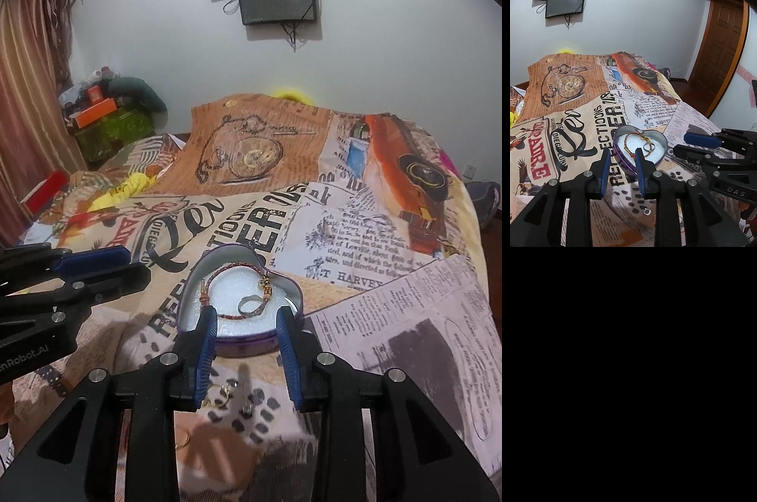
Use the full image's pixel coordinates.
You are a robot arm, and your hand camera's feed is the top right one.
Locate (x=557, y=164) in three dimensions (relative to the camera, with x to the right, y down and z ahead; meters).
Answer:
(-0.144, 0.080, 0.180)

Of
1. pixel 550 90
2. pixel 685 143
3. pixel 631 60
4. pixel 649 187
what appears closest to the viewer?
pixel 649 187

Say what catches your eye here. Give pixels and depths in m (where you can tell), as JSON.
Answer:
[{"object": "wooden door", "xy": [724, 47]}, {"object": "newspaper-print cover", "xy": [577, 94], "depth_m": 0.423}, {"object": "purple heart-shaped tin", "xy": [620, 161]}, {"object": "red braided bracelet", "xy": [628, 138]}, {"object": "silver ring", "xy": [648, 147]}]

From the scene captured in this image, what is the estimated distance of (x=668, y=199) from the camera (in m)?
0.055

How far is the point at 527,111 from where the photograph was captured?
0.333m

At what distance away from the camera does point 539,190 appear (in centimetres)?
12.4

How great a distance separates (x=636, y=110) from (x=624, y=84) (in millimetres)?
212

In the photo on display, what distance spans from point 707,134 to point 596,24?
1.383m

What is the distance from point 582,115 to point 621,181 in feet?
0.669

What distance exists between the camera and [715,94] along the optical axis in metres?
1.520

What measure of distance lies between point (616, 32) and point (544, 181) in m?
1.467

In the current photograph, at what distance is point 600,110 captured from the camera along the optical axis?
0.280 metres

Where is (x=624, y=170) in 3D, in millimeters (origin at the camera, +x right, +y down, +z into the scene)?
(-14, 81, 188)

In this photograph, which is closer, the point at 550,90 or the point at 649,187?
the point at 649,187

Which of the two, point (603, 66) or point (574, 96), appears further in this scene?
point (603, 66)

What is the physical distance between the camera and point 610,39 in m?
1.091

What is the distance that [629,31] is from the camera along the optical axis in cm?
109.2

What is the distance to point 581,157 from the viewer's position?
0.187m
